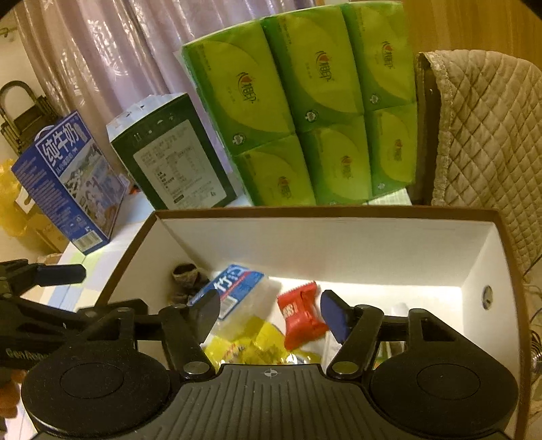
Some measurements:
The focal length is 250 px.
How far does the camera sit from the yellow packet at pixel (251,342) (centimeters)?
24.1
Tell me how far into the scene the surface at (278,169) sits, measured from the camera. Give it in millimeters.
290
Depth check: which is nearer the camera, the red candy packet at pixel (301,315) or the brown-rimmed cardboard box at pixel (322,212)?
brown-rimmed cardboard box
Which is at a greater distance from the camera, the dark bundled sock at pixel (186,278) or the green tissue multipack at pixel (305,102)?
dark bundled sock
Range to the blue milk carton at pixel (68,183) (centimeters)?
38.1
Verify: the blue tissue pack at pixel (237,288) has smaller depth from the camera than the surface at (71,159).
yes
